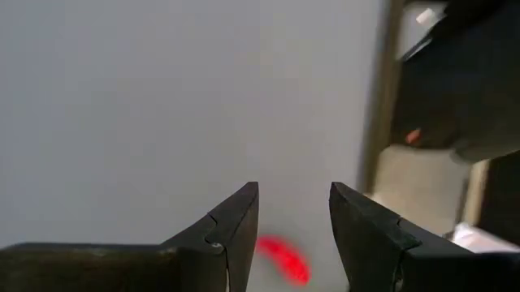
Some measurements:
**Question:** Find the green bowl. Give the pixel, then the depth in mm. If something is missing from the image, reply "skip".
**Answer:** skip

